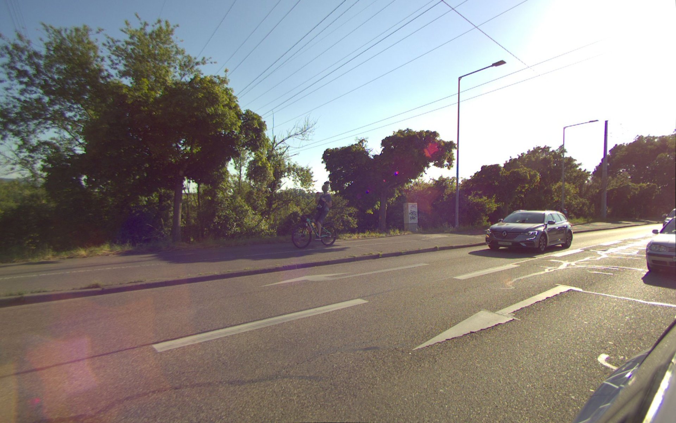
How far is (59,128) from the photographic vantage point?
40.9ft

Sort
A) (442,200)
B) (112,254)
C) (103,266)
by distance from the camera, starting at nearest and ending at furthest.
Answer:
(103,266), (112,254), (442,200)

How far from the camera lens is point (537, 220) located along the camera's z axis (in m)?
12.5

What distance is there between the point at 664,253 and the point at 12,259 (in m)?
14.7

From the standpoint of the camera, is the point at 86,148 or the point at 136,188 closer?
the point at 86,148

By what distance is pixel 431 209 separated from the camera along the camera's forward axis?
75.4 feet

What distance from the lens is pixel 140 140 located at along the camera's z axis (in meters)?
9.30

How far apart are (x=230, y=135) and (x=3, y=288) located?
5.87 meters

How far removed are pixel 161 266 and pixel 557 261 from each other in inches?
402

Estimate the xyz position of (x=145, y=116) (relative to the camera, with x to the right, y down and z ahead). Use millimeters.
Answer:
(-4631, -2158, 8603)

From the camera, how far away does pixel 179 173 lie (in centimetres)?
1029

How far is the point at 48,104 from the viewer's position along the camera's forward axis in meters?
11.5

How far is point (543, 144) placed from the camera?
44548 mm

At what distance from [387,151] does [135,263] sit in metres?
10.7

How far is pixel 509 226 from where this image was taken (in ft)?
40.7

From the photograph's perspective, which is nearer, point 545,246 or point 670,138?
point 545,246

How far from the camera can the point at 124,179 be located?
9.45 meters

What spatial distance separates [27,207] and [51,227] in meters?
0.99

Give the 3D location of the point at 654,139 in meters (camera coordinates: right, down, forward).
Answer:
(71.29, -14.53, 77.70)

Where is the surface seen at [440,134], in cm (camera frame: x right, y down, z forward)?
(497, -322, 1613)

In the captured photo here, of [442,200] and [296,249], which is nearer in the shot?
[296,249]

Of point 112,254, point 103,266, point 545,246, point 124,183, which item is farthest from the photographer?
point 545,246

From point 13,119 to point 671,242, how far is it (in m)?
17.8
